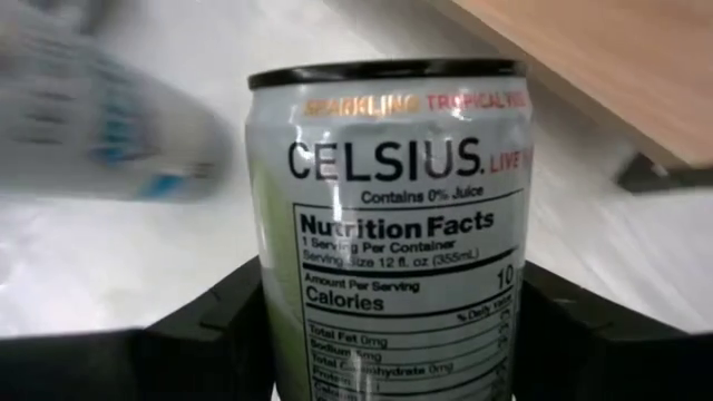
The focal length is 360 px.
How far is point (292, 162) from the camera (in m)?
0.060
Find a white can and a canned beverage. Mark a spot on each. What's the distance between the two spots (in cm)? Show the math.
White can: pixel (109, 137), depth: about 12.7 cm
Canned beverage: pixel (390, 140), depth: about 5.4 cm
Difference in the image plane: about 9.3 cm
Depth difference = 12.7 - 5.4 = 7.3 cm
Straight-line distance = sqrt(difference in the image plane^2 + depth difference^2) = sqrt(9.3^2 + 7.3^2) = 11.8 cm
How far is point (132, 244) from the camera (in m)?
0.204
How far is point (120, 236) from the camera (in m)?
0.205
